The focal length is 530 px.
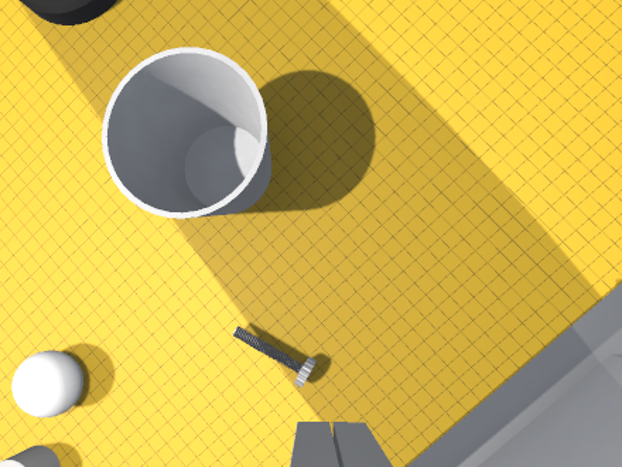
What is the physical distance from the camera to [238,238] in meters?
0.351

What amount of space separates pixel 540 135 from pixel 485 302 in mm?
107

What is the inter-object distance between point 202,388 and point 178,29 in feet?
0.801

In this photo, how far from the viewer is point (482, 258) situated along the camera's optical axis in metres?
0.334

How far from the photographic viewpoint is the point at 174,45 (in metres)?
0.368

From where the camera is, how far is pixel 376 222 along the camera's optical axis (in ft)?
1.125

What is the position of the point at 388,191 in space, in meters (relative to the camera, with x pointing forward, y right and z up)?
(0.344, 0.048, 0.026)

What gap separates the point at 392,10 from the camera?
1.165ft

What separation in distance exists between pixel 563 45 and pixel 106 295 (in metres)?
0.332

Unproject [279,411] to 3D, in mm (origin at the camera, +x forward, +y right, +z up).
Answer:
(337, -21, -115)

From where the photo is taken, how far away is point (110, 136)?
10.95 inches

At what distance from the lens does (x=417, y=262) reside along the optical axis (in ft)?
1.108

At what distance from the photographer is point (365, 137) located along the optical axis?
0.349m
